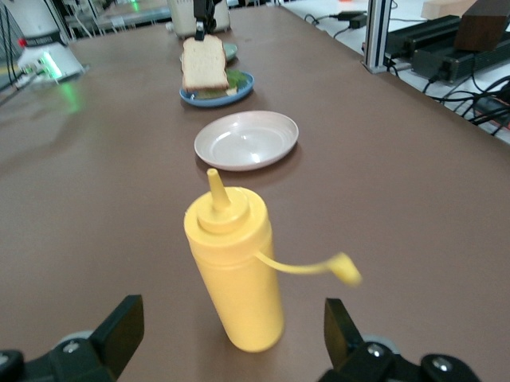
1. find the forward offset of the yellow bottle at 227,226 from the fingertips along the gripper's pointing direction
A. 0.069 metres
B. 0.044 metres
B
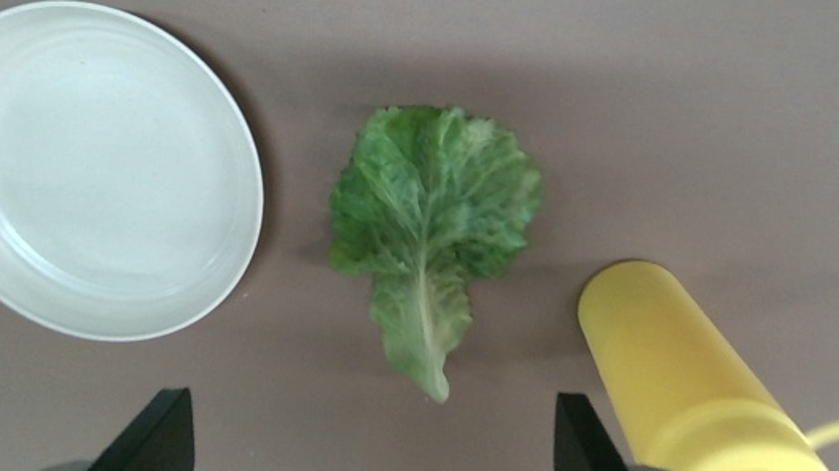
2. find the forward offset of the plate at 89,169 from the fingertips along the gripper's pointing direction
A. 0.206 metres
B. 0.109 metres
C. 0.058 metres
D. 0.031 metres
A
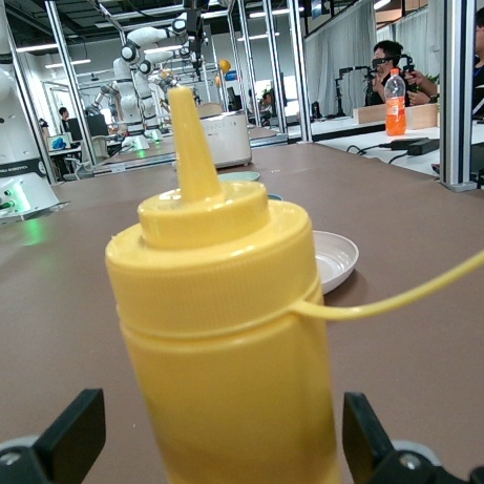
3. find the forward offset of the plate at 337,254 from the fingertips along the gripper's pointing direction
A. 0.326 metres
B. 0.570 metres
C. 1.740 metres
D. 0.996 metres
A
